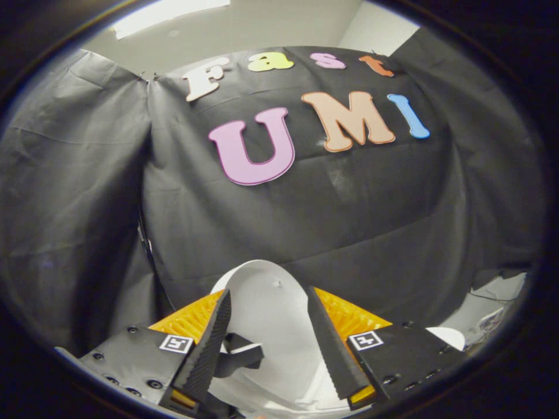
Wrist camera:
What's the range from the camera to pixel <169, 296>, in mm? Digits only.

532

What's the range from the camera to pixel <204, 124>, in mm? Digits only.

647

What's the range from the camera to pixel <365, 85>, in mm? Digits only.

646

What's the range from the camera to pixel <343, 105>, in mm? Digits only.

618

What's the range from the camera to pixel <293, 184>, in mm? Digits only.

620

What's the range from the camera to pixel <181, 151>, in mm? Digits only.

639

